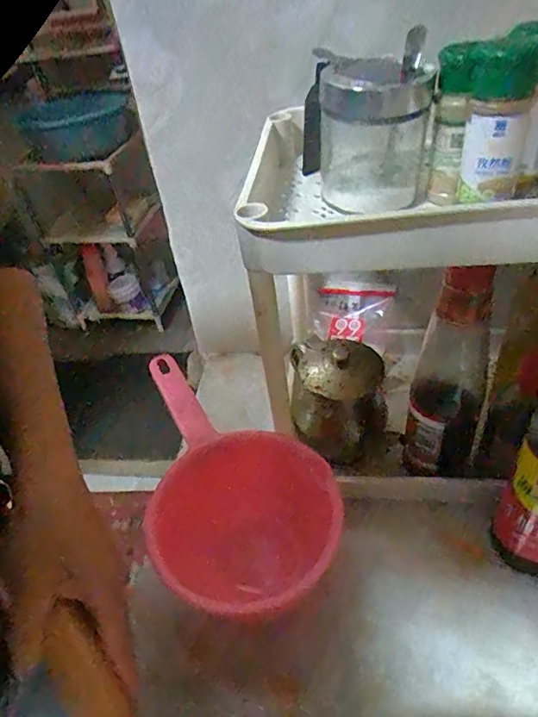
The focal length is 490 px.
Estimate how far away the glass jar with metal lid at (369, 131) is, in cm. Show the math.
Edges: (416, 25), (390, 212)
Real span: about 14.4 cm
Apparent span = sqrt((416 - 390)^2 + (212 - 25)^2) = 189 px
Distance = focal length * real span / apparent span = 490 * 14.4 / 189 = 37.3 cm
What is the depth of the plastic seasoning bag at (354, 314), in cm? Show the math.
Edges: (314, 310), (390, 310)
Real span: about 9.2 cm
Apparent span = 390 - 314 = 76 px
Distance = focal length * real span / apparent span = 490 * 9.2 / 76 = 59.3 cm
